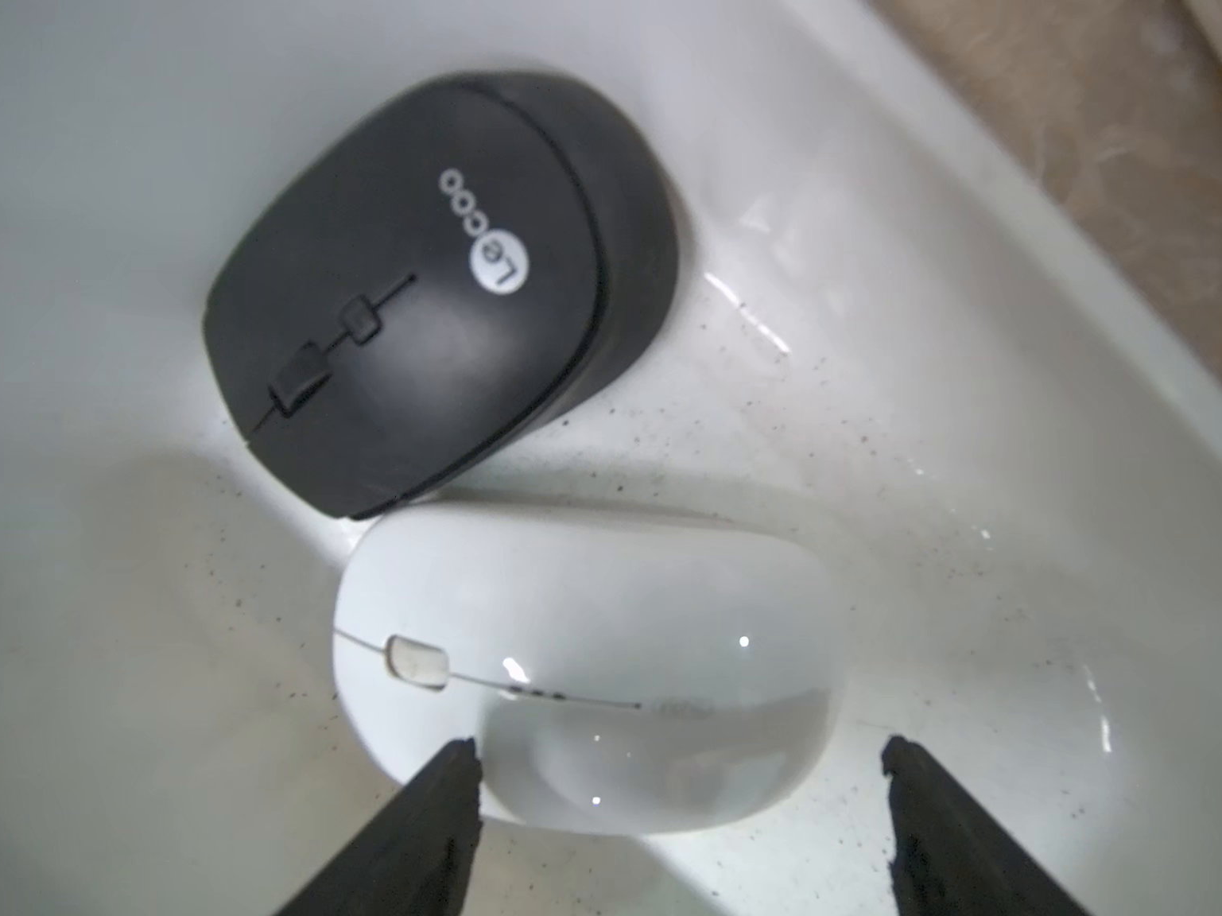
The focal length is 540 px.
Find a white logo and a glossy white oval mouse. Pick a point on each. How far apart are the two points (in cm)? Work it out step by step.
White logo: at (499, 263), depth ≈ 9.4 cm
Glossy white oval mouse: at (589, 630), depth ≈ 10.2 cm
Offset in the image plane ≈ 6.4 cm
Depth offset = 10.2 - 9.4 = 0.8 cm
Straight-line distance = sqrt(offset in the image plane^2 + depth offset^2) = sqrt(6.4^2 + 0.8^2) = 6.4 cm
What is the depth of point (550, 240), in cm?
9.4
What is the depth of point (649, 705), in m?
0.10
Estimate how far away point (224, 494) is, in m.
0.13
